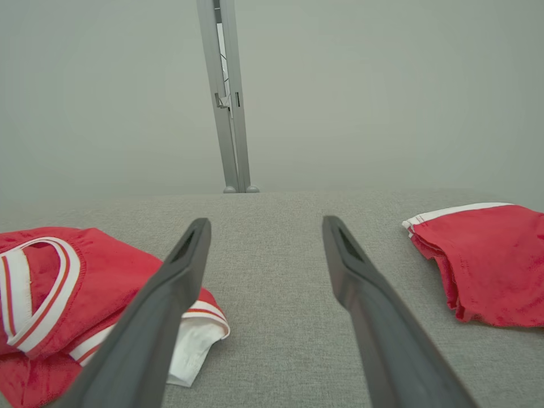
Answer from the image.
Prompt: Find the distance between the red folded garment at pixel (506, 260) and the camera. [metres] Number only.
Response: 0.279

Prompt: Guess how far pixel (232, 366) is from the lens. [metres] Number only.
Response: 0.237

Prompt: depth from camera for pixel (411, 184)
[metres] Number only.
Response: 0.787

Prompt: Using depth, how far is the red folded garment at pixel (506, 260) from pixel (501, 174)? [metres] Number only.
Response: 0.622

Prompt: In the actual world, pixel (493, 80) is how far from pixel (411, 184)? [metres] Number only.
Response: 0.293

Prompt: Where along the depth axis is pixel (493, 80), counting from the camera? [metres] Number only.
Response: 0.647

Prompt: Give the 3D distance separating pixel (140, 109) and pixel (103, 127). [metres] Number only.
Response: 0.130

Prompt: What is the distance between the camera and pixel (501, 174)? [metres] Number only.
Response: 0.758

